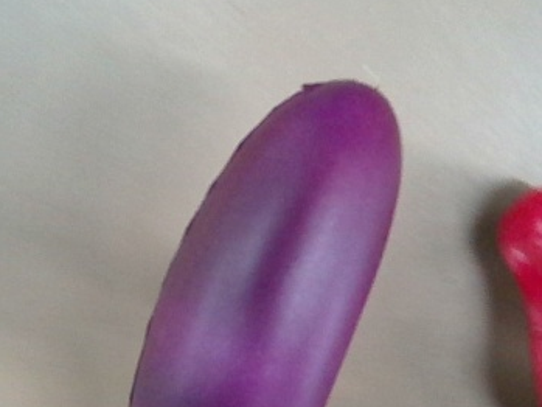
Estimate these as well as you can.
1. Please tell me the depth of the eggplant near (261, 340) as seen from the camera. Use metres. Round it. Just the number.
0.10
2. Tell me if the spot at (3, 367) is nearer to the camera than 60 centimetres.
yep
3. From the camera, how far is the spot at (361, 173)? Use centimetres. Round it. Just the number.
11
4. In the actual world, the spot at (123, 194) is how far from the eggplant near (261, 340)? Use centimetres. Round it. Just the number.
14
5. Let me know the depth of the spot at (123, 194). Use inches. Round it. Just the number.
9
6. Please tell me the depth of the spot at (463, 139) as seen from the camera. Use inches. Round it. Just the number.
9
